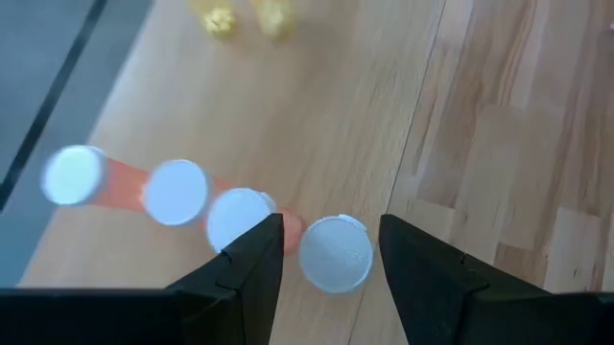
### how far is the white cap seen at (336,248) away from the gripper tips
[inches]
0.3

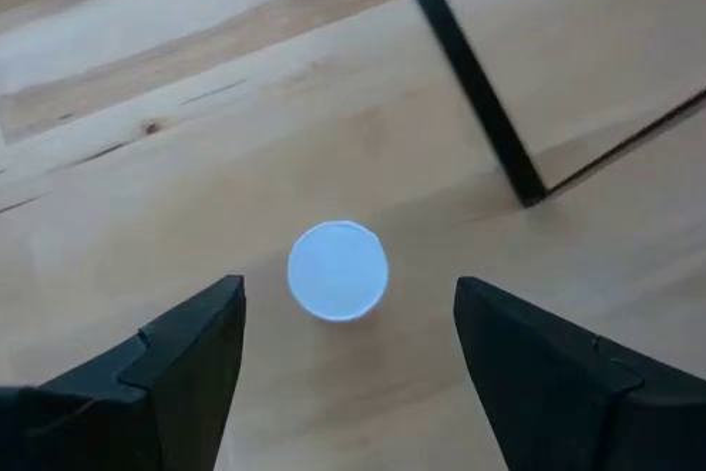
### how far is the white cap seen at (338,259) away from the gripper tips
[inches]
0.7

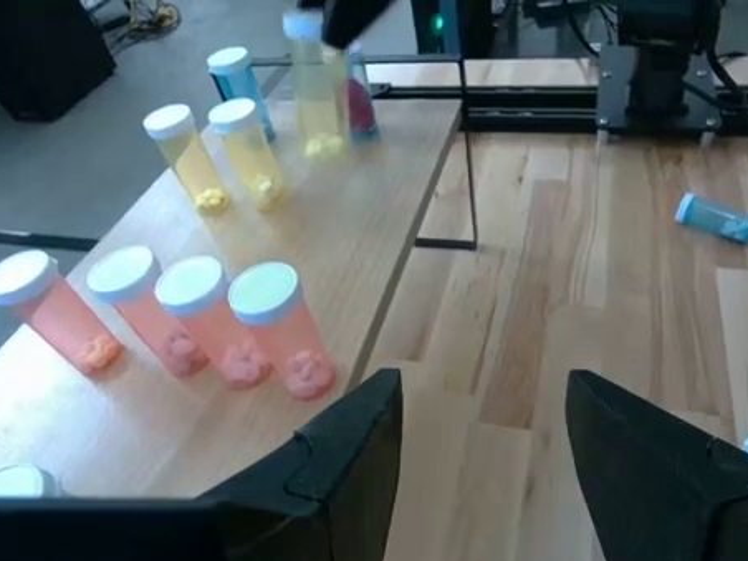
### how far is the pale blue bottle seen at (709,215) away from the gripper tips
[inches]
16.9

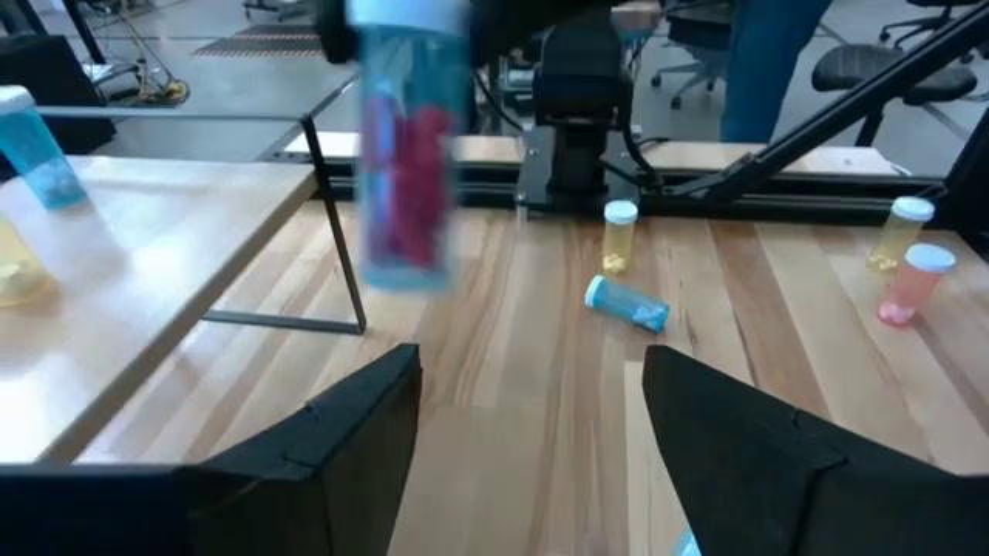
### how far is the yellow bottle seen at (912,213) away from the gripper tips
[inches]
17.2

